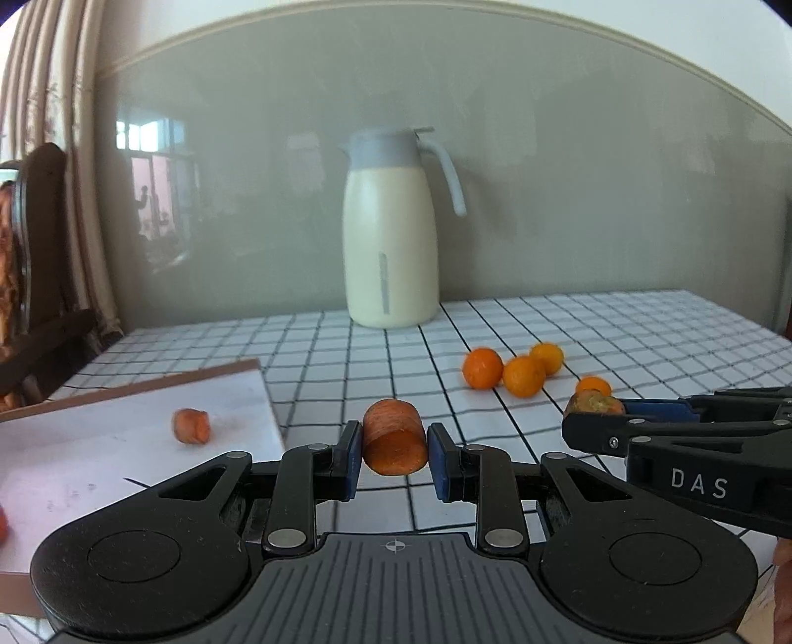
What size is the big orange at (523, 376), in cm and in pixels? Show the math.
Real size: about 3.8 cm
Endpoints: (523, 355), (523, 397)
Size in pixels = 397 - 355 = 42 px
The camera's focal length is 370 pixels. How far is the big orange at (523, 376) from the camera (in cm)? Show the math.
Distance = focal length * real size / size in pixels = 370 * 3.8 / 42 = 33.5 cm
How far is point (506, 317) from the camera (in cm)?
52.7
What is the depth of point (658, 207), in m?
0.60
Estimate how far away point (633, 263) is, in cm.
63.8
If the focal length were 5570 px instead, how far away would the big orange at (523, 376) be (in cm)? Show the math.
Distance = focal length * real size / size in pixels = 5570 * 3.8 / 42 = 504.0 cm
